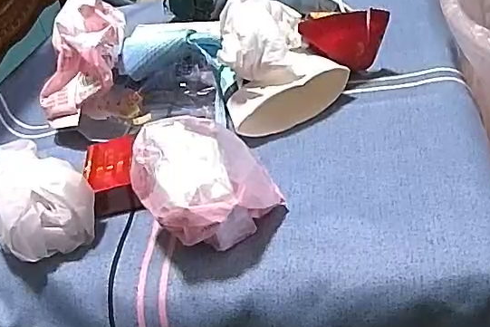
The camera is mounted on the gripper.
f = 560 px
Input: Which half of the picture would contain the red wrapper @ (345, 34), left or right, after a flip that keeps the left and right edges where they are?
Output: right
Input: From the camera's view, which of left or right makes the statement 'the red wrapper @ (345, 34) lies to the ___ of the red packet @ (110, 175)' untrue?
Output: left
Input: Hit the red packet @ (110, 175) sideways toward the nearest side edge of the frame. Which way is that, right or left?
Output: left
